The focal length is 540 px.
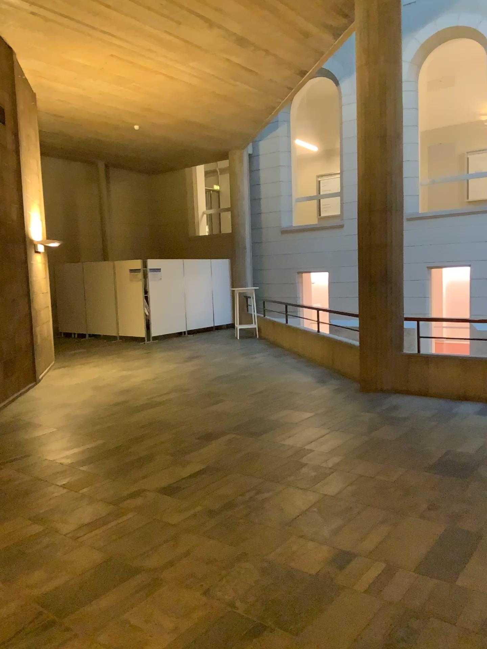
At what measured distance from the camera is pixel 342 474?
402cm

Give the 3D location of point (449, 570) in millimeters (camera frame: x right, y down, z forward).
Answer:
(1039, 1274, 2713)

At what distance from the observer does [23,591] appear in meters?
2.65

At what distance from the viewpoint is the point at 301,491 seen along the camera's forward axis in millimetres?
3732

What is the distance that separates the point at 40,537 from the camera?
3189 mm

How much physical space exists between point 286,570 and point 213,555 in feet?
1.38

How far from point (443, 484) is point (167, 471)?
203 centimetres

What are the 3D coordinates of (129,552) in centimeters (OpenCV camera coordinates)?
(-63, 130, 298)

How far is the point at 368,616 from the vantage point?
2391mm

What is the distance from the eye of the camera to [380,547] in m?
2.95

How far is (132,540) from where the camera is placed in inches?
123

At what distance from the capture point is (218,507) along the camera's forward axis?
11.6ft

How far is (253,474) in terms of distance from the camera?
408 cm

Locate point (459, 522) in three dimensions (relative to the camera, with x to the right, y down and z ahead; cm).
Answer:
(129, 122, 321)
